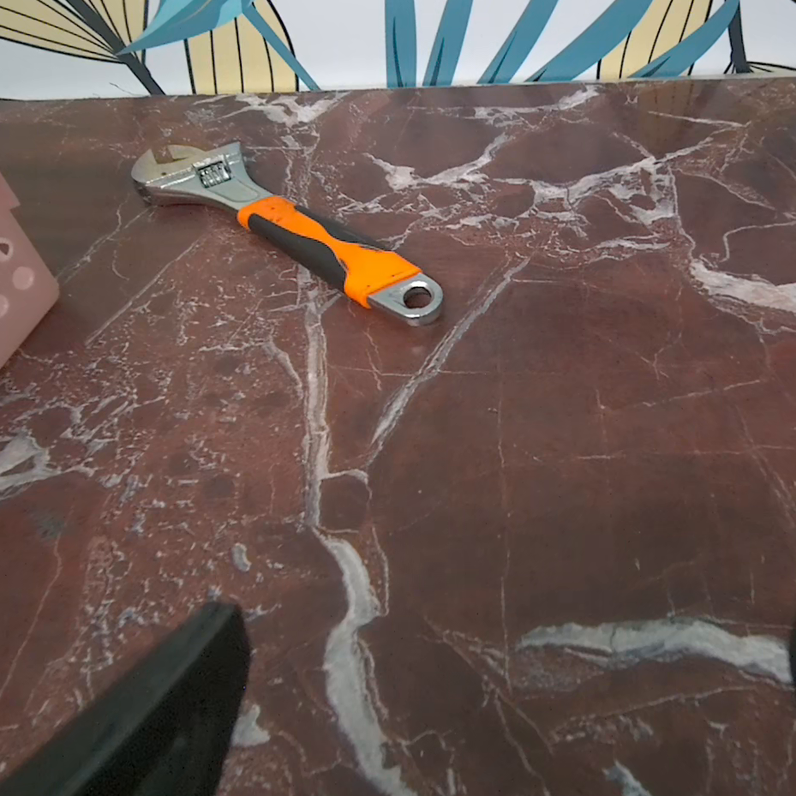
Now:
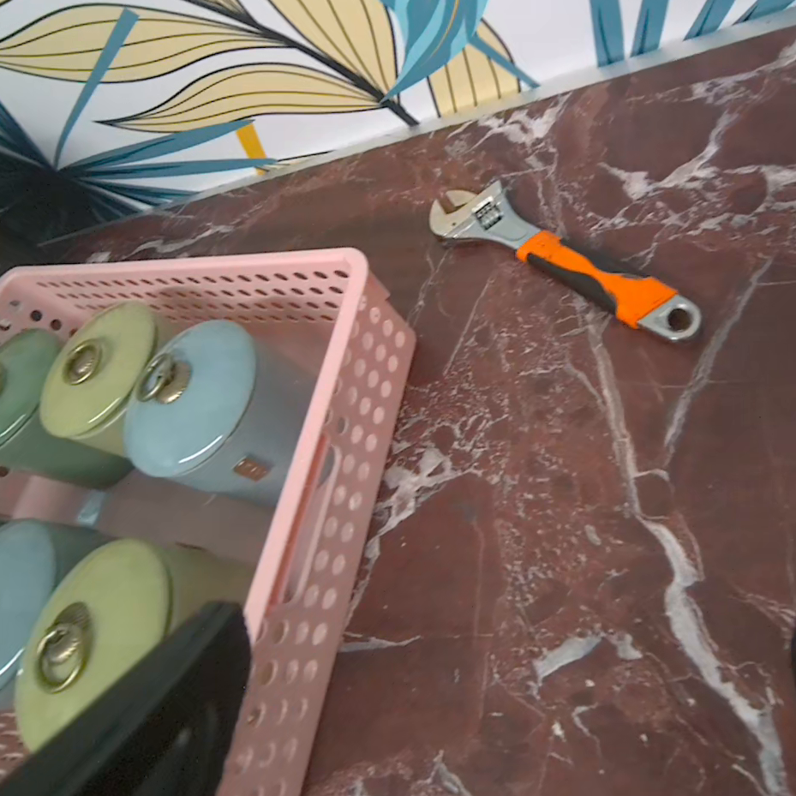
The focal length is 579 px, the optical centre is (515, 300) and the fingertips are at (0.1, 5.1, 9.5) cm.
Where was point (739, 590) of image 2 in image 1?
[434, 626]
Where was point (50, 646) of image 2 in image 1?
out of view
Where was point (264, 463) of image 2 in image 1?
out of view
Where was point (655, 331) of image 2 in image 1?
[387, 307]
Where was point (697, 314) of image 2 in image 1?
[439, 294]
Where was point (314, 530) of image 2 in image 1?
out of view
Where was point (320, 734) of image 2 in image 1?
out of view
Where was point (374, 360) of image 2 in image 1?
out of view
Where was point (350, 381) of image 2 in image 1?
out of view
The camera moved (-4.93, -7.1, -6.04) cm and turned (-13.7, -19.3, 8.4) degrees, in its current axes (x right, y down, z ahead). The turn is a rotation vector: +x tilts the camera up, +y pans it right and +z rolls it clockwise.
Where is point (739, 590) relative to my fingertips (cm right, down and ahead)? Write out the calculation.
Same point in image 1: (434, 626)
Lens distortion: small
Without the rotation = (434, 626) rotated by (13.7, 19.3, -8.4) degrees = (665, 461)
Shift in y = 461 − 590 = -129 px
Pixels from centre = 461 − 300 = 161 px
Depth = (focal length × move down − pixels from centre × move ahead) / shift = (579 × (-7.1) − 161 × (-6.04)) / (-129) = (-4110.9 − (-972.44)) / (-129) = -3138.46 / (-129) = 24.3 cm
Right of the camera ≈ 9.4 cm
Down from the camera ≈ 11.4 cm
From the fingertips = (right, down, depth) − fingertips = (9.4, 11.4, 24.3) − (0.1, 5.1, 9.5) = (9.3, 6.3, 14.8) cm
Would closing now pinch that exact spot? no
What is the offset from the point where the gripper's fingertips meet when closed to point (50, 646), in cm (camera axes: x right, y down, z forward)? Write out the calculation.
Same point in image 1: out of view, so can't triangulate
Estimated depth ≈ 24.6 cm
Right of the camera ≈ -19.8 cm
Down from the camera ≈ 13.8 cm
From the fingertips = (right, down, depth) − fingertips = (-19.8, 13.8, 24.6) − (0.1, 5.1, 9.5) = (-19.9, 8.7, 15.1) cm
Would closing now pinch that exact spot? no
